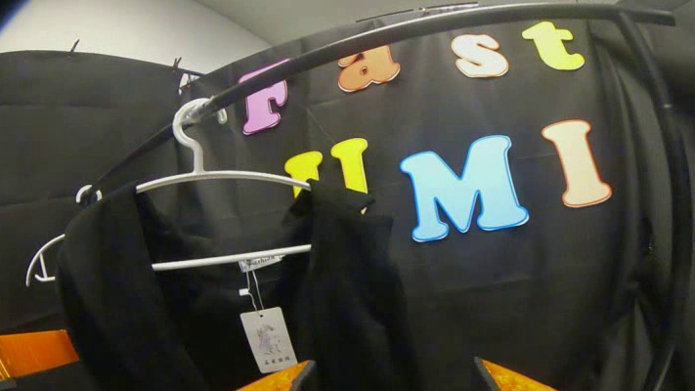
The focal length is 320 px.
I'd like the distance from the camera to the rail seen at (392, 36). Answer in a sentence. I'd say 8.4 inches.
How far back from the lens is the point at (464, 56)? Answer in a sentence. The camera is 36.8 inches from the point at (464, 56).
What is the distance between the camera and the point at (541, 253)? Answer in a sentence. It's about 27.5 inches away.
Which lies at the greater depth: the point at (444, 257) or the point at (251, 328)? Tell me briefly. The point at (444, 257), I'd say.
